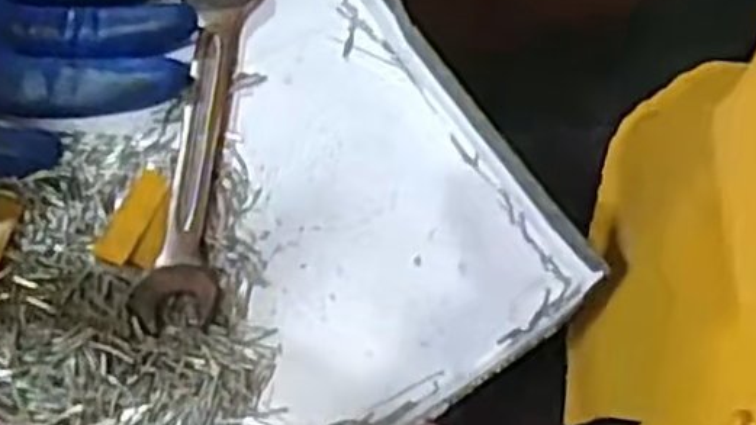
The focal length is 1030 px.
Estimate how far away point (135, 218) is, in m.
0.431
